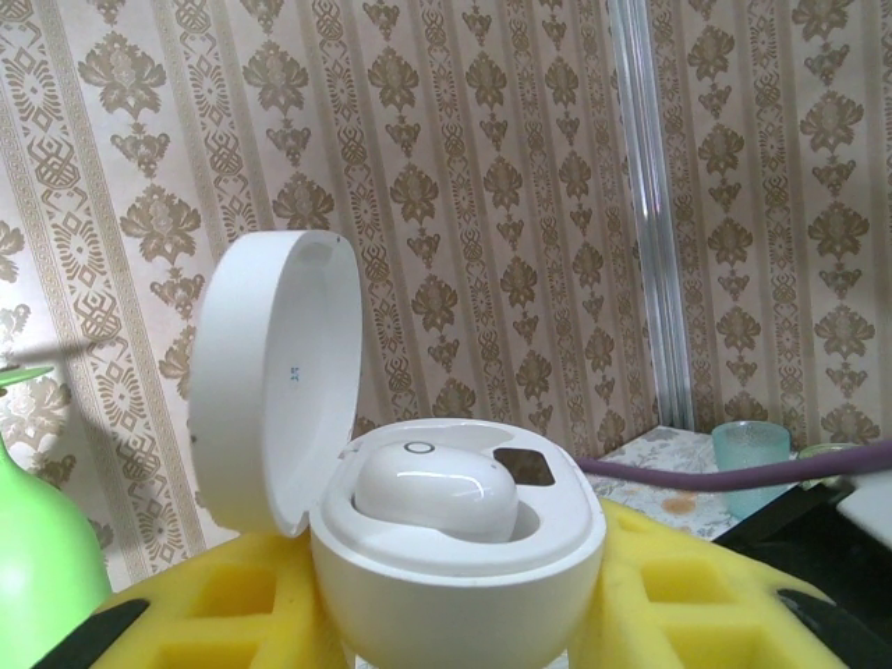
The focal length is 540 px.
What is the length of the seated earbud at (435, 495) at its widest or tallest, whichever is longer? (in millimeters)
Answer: 20 mm.
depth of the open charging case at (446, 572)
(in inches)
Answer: 2 in.
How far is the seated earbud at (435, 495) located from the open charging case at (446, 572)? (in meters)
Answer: 0.01 m.
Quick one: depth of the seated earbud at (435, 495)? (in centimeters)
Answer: 6 cm.
